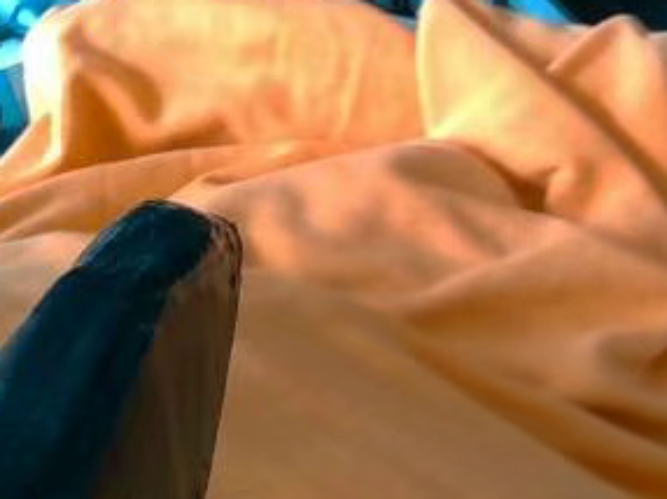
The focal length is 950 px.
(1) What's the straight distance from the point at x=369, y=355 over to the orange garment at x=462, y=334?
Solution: Approx. 0.026 metres
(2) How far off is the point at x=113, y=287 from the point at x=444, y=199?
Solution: Approx. 0.150 metres
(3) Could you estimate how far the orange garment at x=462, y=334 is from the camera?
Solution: Approx. 0.197 metres
